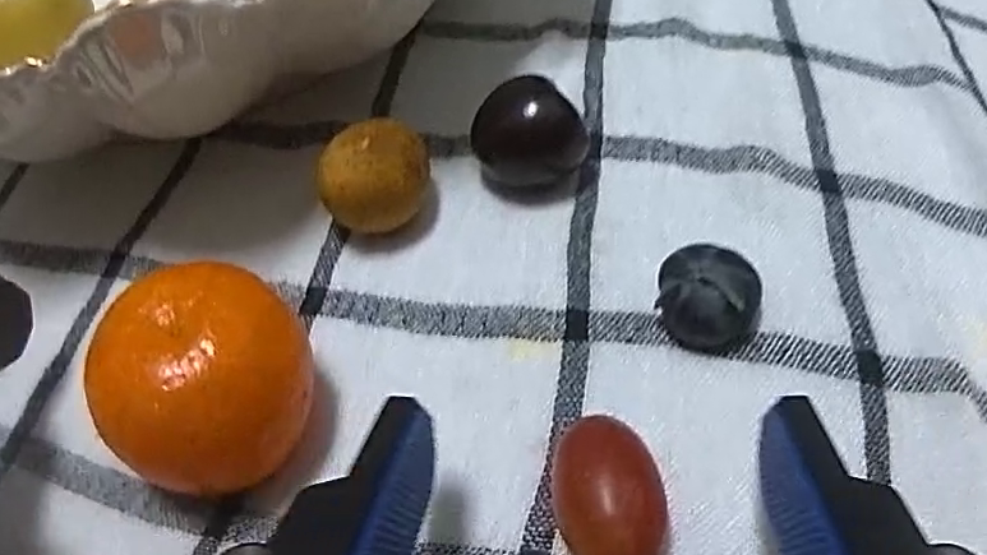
**Which direction, left or right, should a viewer glance to move from the blueberry over to the dark cherry at (529, 134) in this picture?
(A) left
(B) right**
(A) left

**Suppose one were moved onto the camera's line of sight to the other, both keeping their distances. Which of the red grape tomato at (612, 498) or the dark cherry at (529, 134) would be blocked?
(A) the dark cherry
(B) the red grape tomato**
(A) the dark cherry

**If the dark cherry at (529, 134) were exchanged with the blueberry, would the dark cherry at (529, 134) have to travel rightward in the camera's view?
(A) no
(B) yes**
(B) yes

